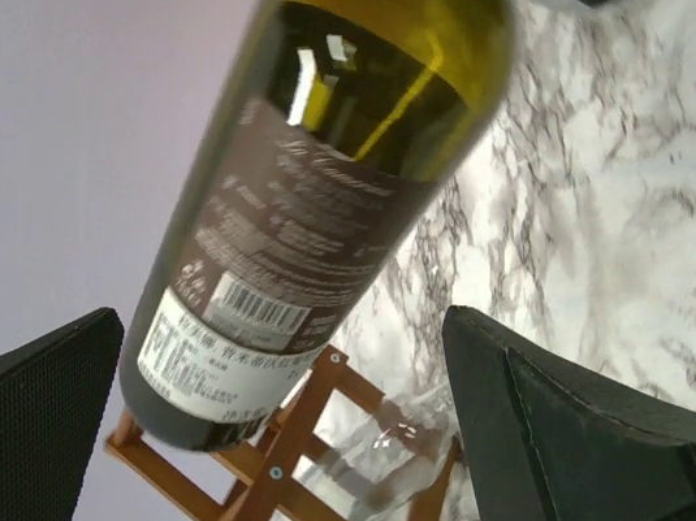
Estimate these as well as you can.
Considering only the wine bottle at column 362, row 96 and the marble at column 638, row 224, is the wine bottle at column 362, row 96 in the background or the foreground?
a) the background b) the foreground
b
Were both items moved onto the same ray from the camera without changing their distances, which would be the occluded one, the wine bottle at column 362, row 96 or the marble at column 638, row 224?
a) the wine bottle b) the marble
b
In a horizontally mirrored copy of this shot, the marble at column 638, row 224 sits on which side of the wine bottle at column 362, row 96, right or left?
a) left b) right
a
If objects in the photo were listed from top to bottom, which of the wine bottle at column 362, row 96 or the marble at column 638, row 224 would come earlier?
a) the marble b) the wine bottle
b
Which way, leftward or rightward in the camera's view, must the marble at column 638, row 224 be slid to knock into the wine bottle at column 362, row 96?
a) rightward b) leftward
b
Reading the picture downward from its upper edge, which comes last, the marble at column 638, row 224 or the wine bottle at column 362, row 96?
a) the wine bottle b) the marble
b
